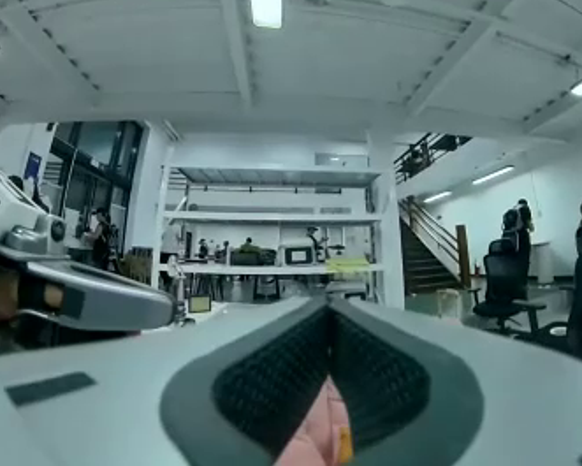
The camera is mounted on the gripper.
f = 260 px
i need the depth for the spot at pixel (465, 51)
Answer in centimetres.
Seen from the camera, the spot at pixel (465, 51) lies at a depth of 150.2 centimetres.

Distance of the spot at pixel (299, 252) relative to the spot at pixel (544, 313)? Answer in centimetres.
Going straight from the spot at pixel (544, 313) to the spot at pixel (299, 252) covers 307.1 centimetres.

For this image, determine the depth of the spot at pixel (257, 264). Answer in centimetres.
The z-distance from the camera to the spot at pixel (257, 264) is 227.2 centimetres.

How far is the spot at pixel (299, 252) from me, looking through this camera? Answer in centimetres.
In this image, the depth of the spot at pixel (299, 252) is roughly 221.5 centimetres.

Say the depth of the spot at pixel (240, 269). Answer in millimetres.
The estimated depth of the spot at pixel (240, 269) from the camera is 2012 millimetres.

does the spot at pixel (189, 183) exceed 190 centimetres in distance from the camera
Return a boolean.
True

